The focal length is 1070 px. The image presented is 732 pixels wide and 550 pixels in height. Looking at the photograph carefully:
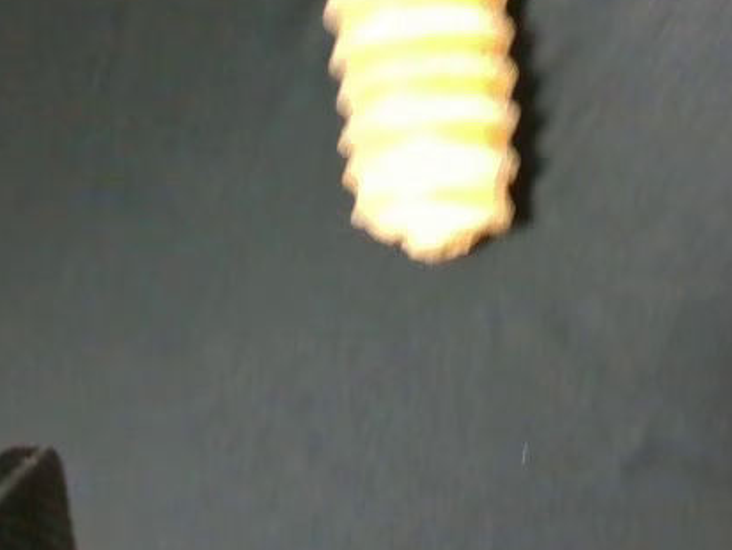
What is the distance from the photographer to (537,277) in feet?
1.261

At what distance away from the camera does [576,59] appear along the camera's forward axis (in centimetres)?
39.6

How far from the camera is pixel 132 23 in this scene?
43.5 centimetres

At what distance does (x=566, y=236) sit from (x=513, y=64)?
2.72 inches

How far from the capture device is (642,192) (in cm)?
38.2

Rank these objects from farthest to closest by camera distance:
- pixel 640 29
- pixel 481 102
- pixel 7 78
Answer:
1. pixel 7 78
2. pixel 640 29
3. pixel 481 102

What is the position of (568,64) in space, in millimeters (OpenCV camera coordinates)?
(75, -78, 396)

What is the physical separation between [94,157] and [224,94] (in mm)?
56

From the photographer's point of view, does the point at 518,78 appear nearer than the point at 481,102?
No

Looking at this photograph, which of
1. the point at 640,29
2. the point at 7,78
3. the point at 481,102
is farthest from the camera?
the point at 7,78

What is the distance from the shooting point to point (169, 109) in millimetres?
425

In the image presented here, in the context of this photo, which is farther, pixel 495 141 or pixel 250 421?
pixel 250 421

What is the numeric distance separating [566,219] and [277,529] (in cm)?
15.1

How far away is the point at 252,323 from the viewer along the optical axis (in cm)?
40.2

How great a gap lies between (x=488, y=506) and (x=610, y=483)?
4.2 centimetres

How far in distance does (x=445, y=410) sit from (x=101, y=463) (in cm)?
12.8

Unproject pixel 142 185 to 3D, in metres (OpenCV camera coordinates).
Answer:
(-0.086, -0.035, 0.422)

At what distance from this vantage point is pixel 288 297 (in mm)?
402

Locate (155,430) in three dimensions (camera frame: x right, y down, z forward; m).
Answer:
(-0.077, 0.057, 0.402)

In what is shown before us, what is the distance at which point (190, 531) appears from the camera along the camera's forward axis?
1.288 feet

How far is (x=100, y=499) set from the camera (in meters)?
0.402

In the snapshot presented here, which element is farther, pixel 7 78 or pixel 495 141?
pixel 7 78

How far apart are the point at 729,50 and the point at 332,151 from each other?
5.94 inches
